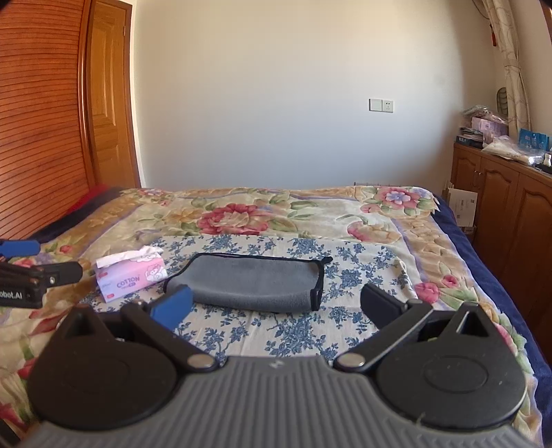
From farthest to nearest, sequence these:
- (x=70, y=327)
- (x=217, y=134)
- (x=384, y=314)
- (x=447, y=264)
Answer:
(x=217, y=134) → (x=447, y=264) → (x=384, y=314) → (x=70, y=327)

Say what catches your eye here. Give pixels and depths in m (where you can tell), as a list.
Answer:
- floral blanket (259, 214): 0.910 m
- wooden wardrobe (41, 120)

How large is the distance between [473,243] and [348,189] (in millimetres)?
992

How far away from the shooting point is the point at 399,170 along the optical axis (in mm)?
1652

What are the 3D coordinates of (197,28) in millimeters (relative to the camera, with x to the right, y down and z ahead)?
(-603, -1498, 1434)

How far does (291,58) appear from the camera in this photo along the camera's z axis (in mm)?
1473

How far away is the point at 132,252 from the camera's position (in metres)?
0.46

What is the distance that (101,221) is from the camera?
2.603 ft

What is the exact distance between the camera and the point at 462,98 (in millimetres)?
1316

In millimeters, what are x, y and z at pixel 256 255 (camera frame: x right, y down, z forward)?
(-50, 73, 618)

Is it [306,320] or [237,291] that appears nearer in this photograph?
[306,320]

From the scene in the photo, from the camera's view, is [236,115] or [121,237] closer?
[121,237]

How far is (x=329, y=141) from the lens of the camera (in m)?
1.67

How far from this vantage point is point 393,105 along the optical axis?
1.48m

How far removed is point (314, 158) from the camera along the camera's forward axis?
1738mm

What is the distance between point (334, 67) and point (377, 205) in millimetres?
1126

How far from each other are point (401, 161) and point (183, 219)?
4.891 ft

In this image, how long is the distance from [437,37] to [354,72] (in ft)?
2.50
